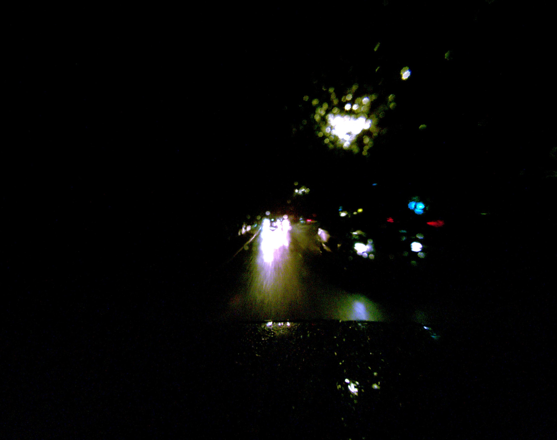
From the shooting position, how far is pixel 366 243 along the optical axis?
554 cm

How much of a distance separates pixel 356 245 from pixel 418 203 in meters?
22.5

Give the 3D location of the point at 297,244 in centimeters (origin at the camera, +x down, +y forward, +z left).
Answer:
(141, 1237, -112)

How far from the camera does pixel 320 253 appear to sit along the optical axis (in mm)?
9049

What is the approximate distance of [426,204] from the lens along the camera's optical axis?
74.0ft

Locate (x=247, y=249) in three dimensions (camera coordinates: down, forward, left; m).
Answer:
(1.55, 11.16, 1.83)

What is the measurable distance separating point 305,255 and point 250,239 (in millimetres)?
7142

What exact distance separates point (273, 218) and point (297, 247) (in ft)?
70.7

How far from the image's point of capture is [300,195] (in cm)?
5386

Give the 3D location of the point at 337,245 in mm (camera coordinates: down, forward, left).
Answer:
(723, 6088, -1787)

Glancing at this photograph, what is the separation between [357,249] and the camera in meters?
5.72

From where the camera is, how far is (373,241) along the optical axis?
5.66 metres

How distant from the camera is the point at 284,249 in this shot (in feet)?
35.0

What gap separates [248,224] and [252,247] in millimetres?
11216

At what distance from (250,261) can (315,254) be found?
9.56 feet

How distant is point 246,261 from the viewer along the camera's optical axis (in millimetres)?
7849

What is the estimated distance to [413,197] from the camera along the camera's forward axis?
913 inches
